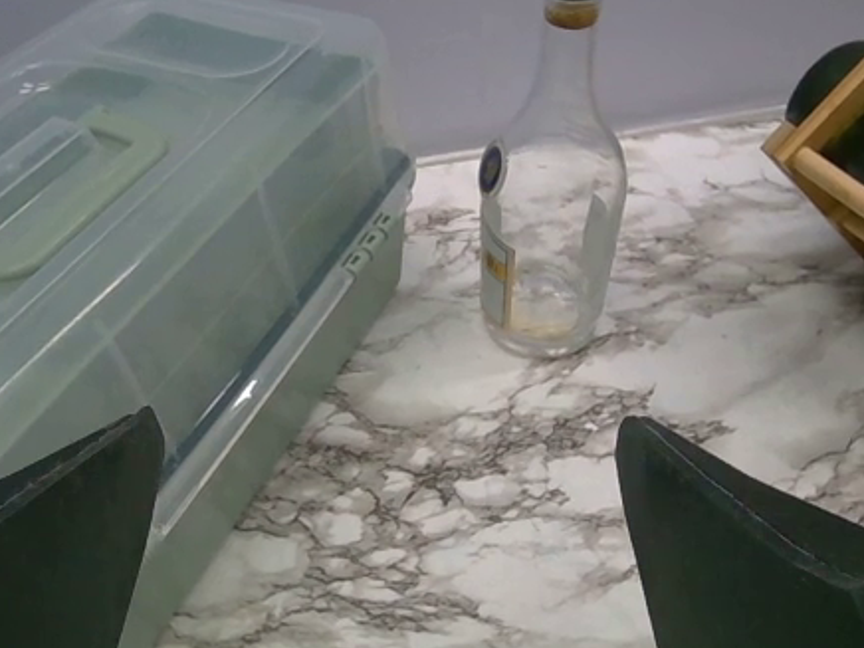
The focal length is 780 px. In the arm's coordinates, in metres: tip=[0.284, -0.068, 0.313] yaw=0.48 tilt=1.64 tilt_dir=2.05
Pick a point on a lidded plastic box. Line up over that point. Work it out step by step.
Lidded plastic box: at (82, 246)
Where the gripper would land: below the image
Offset right in the image ≈ -0.140 m
Offset up in the image ≈ 0.166 m
Image right, in the arm's axes = (cos(yaw), sin(yaw)) = (cos(0.48), sin(0.48)) = (0.887, 0.462)
Image up, in the arm's axes = (-sin(yaw), cos(yaw)) = (-0.462, 0.887)
Move = offset right × image right + offset up × image up = -0.140 × (0.887, 0.462) + 0.166 × (-0.462, 0.887) = (-0.201, 0.083) m
Goal = tip + move = (0.284, -0.068) + (-0.201, 0.083) = (0.083, 0.015) m
Distance to move = √((-0.201)² + 0.083²) = 0.217 m
Lined up already (within 0.02 m)? 0.217 ≥ 0.02, so no
